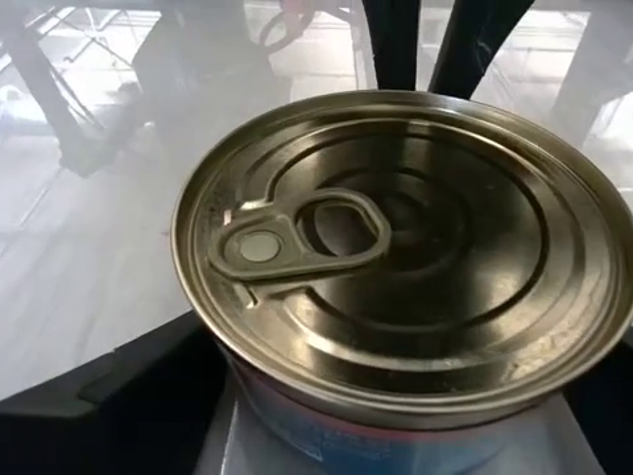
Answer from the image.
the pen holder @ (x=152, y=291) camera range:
Not found
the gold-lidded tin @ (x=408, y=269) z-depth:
7.3 cm
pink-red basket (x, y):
No pink-red basket in view
